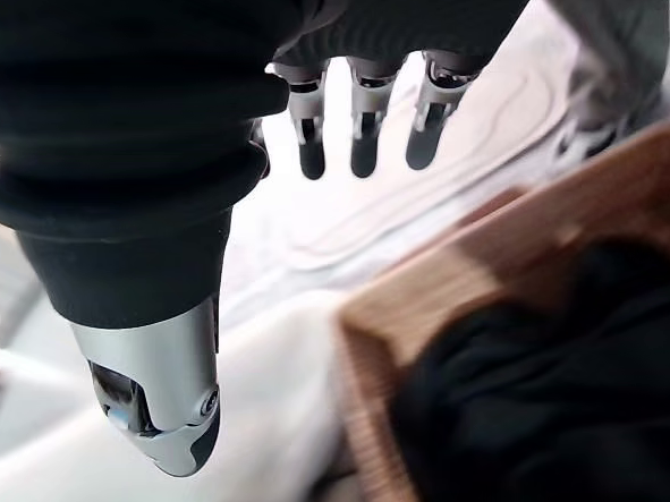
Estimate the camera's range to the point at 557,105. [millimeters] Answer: 653 millimeters.
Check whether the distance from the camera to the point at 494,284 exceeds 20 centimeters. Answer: Yes
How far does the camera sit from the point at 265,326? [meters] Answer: 0.378 meters from the camera.
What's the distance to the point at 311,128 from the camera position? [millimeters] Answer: Estimated at 172 millimeters.
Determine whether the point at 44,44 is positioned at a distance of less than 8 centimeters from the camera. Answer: Yes
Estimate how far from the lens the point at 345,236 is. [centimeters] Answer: 82.5 centimeters from the camera.
